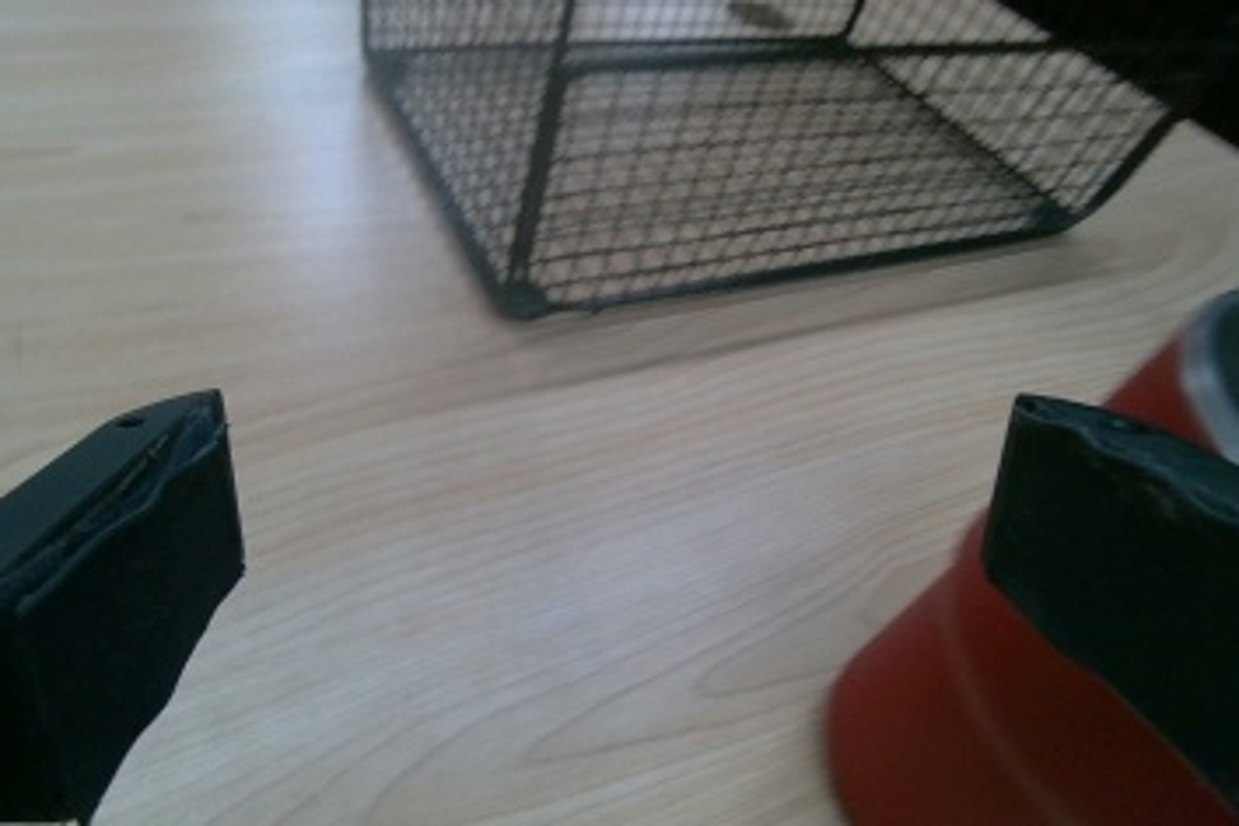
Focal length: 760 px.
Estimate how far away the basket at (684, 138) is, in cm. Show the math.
Physical size ≈ 35.0 cm
Opposite edges: (414, 152), (1146, 152)
Apparent size = 1146 - 414 = 732 px
Depth = focal length × physical size / apparent size = 760 × 35.0 / 732 = 36.3 cm
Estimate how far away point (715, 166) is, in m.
0.376
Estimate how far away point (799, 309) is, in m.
0.315
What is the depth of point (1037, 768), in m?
0.132
